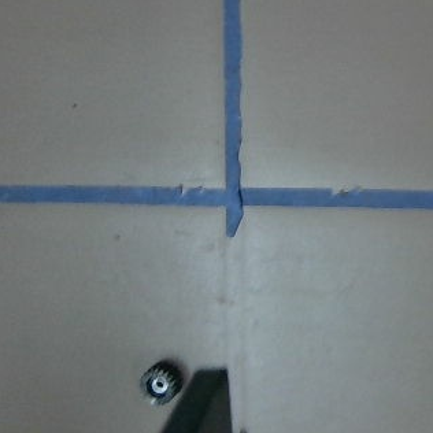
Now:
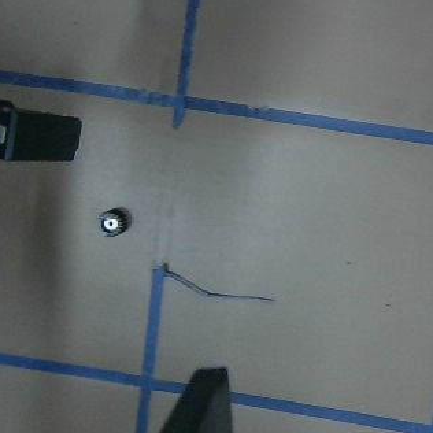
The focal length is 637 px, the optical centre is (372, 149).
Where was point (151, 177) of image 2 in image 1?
[206, 310]
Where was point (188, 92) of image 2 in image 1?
[243, 182]
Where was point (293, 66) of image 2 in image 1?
[390, 123]
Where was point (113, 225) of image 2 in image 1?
[163, 386]
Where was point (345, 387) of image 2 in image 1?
out of view
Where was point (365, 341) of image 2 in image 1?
out of view
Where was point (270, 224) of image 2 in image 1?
[386, 359]
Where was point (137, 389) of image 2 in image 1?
out of view
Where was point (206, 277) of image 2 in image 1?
out of view
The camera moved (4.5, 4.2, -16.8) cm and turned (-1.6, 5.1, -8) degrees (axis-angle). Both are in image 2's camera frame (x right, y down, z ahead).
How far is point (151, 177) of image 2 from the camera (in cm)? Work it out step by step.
Match in image 1: (206, 310)
Lens distortion: small
Corrected for the turn = (206, 310) rotated by (1.6, -5.1, 8) degrees = (125, 266)
Disparity in y = 266 - 177 = 89 px
Pixels from centre = 266 - 149 = 117 px
Depth = (focal length * move down - pixels from centre * move ahead) / disparity = (637 * 4.2 - 117 * (-16.8)) / 89 = (2675.4 - (-1965.6)) / 89 = 4641 / 89 = 52.1 cm
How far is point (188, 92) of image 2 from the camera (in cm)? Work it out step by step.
Match in image 1: (243, 182)
Lens distortion: small
Corrected for the turn = (243, 182) rotated by (1.6, -5.1, 8) degrees = (181, 142)
Disparity in y = 142 - 92 = 50 px
Pixels from centre = 142 - 149 = -7 px
Depth = (focal length * move down - pixels from centre * move ahead) / disparity = (637 * 4.2 - (-7) * (-16.8)) / 50 = (2675.4 - 117.6) / 50 = 2557.8 / 50 = 51.2 cm
